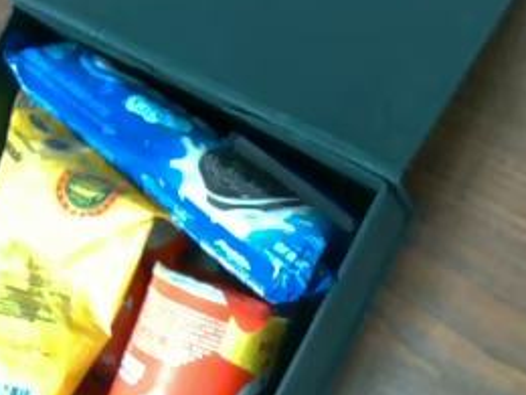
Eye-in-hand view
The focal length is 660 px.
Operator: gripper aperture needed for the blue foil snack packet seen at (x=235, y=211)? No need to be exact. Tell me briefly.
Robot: 4cm wide.
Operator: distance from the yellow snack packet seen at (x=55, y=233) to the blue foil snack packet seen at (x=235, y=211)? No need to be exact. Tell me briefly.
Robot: It comes to 8cm.
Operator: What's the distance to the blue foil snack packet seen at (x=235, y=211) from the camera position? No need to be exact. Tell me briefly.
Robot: Approximately 26cm.
